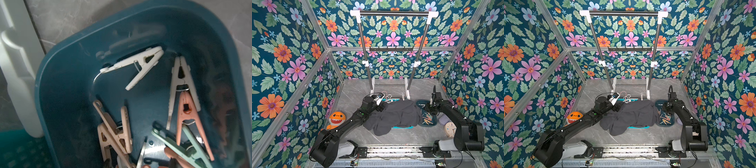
**Does the dark teal tray at pixel column 41, row 87 lie on the left-hand or right-hand side of the gripper?
A. left
B. right**
A

**Along the gripper's pointing direction, would the dark teal tray at pixel column 41, row 87 lie beyond a 2 cm advance?
A. Yes
B. No**
A

